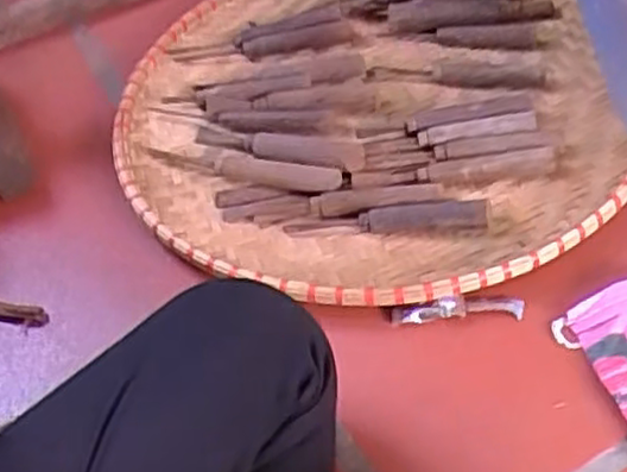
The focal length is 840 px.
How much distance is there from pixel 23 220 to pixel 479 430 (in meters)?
0.43

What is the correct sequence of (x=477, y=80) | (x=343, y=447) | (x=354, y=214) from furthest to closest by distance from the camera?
(x=477, y=80) > (x=354, y=214) > (x=343, y=447)

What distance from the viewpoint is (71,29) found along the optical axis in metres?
0.93

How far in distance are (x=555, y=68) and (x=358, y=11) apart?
220 millimetres

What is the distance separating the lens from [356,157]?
749 millimetres

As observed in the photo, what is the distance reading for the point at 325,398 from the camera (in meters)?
0.48

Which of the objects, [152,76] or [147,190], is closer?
[147,190]

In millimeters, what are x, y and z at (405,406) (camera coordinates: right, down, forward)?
(65, 120, 593)

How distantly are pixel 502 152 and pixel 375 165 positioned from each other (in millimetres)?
112

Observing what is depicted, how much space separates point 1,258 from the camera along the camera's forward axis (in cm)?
73.8

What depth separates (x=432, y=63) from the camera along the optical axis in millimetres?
842

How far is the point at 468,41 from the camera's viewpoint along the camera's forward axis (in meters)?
0.87

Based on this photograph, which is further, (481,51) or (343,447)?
(481,51)

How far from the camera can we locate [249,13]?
94.7 cm

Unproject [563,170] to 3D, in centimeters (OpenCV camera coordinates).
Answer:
(21.8, -5.7, 72.0)

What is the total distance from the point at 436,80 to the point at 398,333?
308 millimetres

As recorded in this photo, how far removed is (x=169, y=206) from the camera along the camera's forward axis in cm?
74.0

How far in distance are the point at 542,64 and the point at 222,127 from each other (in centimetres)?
31.8

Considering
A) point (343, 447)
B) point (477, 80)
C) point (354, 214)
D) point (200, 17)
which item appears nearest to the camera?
point (343, 447)

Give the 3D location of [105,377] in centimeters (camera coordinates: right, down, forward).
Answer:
(-11.7, 8.0, 49.2)

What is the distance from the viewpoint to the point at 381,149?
0.76m

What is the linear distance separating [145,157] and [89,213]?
76 mm

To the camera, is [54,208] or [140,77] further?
[140,77]
